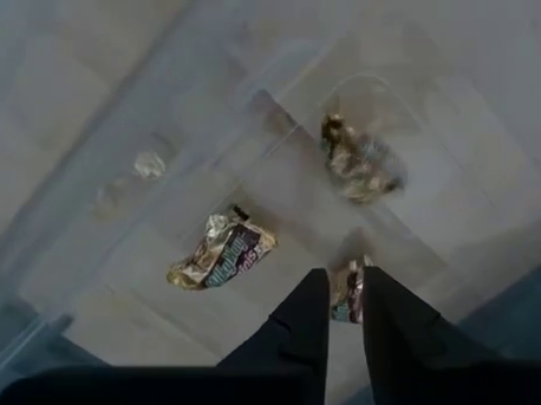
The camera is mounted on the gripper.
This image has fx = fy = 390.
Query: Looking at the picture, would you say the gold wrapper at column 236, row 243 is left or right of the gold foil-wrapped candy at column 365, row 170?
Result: left
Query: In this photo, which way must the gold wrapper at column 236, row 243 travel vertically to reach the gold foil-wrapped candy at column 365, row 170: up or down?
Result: up
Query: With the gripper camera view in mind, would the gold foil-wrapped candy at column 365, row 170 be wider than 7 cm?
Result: no
